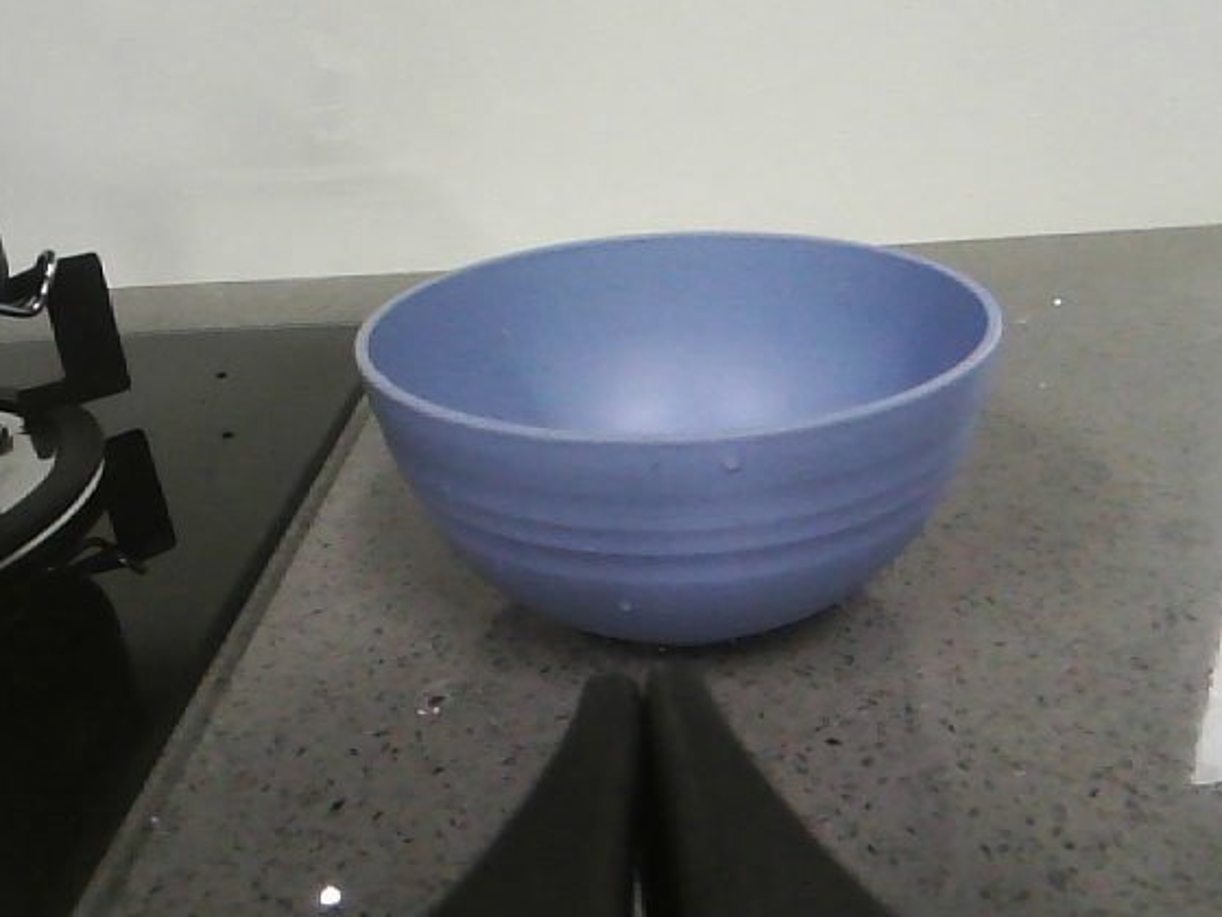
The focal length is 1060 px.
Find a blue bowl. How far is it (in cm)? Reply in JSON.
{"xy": [692, 361], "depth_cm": 33.5}
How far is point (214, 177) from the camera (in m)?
0.55
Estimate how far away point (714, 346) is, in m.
0.33
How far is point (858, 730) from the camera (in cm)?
22.8
